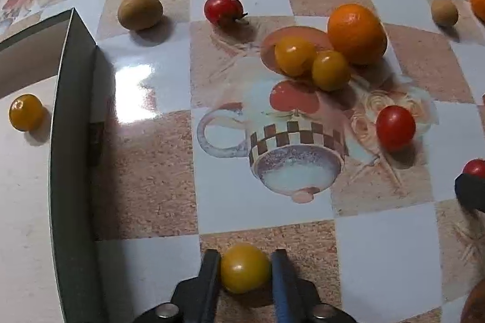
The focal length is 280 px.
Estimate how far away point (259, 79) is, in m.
0.145
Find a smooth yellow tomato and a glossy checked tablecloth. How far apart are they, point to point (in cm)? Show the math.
Smooth yellow tomato: pixel (244, 268), depth ≈ 11.0 cm
Glossy checked tablecloth: pixel (152, 166), depth ≈ 13.6 cm
Offset in the image plane ≈ 6.3 cm
Depth offset = 13.6 − 11.0 = 2.6 cm
Distance = √(offset in the image plane² + depth offset²) = √(6.3² + 2.6²) = 6.8 cm
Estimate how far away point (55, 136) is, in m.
0.103
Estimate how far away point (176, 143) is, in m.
0.138
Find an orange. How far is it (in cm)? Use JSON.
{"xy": [357, 34], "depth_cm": 12.1}
